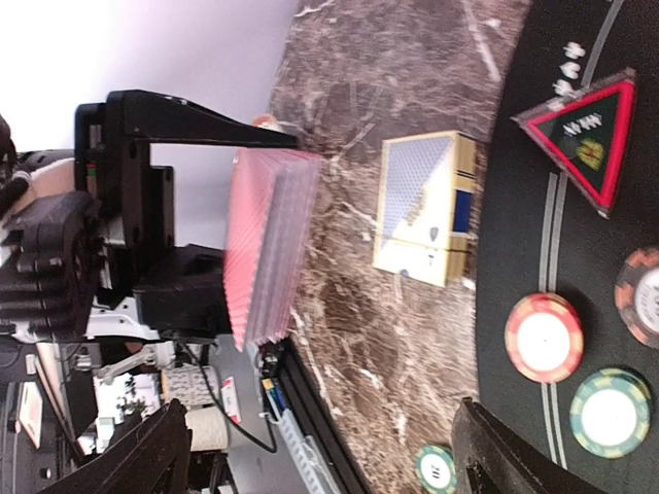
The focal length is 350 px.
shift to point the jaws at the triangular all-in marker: right: 122 mm and up: 83 mm
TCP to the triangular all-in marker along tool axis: 78 mm
